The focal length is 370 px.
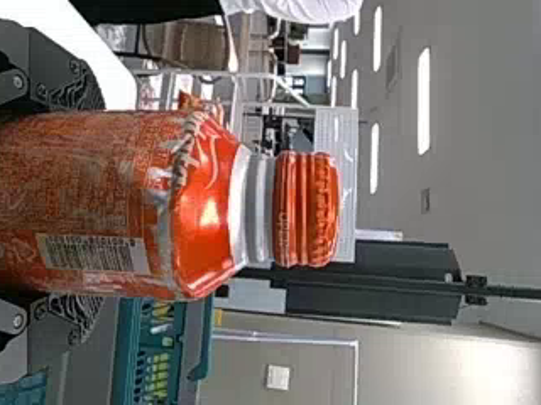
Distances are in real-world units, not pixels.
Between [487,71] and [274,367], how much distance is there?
2.935m

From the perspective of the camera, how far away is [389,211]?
17.676 feet

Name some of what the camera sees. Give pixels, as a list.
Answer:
- orange-red bottle (200, 215)

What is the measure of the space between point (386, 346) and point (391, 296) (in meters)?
0.807

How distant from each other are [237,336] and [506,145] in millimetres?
2394

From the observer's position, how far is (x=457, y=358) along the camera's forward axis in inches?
85.76

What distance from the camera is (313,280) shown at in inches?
59.72

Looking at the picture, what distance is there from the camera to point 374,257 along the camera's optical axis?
1612 mm

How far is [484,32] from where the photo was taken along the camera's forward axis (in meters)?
3.313

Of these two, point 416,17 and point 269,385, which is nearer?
point 269,385

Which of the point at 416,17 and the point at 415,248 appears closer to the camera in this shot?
the point at 415,248

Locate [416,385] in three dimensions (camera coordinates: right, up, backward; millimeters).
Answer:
(833, -1054, -2161)

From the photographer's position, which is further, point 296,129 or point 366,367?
point 296,129

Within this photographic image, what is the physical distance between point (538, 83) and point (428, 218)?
180.8 centimetres

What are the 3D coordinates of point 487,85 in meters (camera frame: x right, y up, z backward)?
(1.805, 0.983, -3.181)

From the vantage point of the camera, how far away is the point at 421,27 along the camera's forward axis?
487.3 cm

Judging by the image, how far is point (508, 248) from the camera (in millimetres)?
2698

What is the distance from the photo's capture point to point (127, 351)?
255 mm
